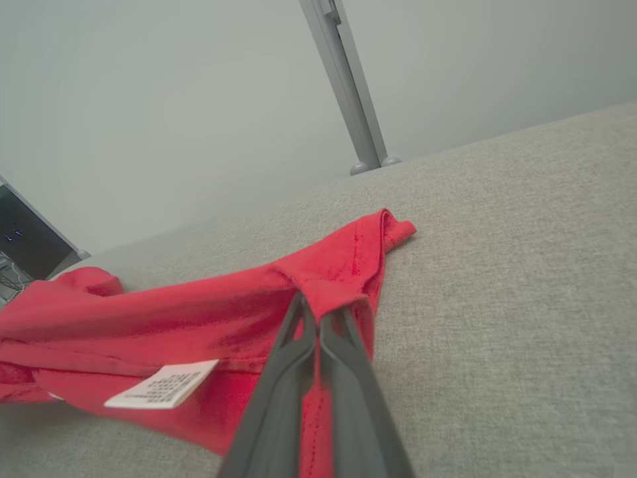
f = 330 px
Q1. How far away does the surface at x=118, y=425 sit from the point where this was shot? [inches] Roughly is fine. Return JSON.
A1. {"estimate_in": 7}

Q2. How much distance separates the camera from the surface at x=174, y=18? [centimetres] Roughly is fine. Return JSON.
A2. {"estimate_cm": 57}

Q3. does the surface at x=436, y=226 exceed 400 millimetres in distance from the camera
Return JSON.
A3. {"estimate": false}

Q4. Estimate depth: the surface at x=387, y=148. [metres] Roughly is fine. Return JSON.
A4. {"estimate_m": 0.62}

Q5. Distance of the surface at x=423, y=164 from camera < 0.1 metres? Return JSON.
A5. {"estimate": false}

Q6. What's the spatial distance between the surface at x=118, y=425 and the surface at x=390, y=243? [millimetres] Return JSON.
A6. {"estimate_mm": 198}

